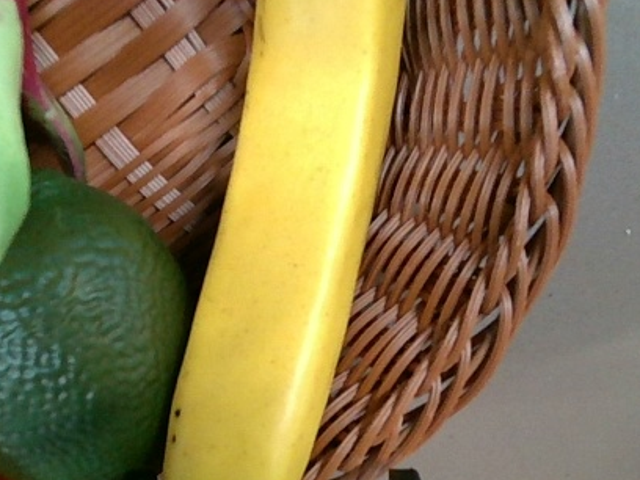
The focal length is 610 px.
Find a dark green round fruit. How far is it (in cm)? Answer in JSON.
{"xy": [58, 334], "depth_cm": 12.7}
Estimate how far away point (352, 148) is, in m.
0.140
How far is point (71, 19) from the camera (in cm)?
16.1
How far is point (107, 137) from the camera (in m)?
0.171
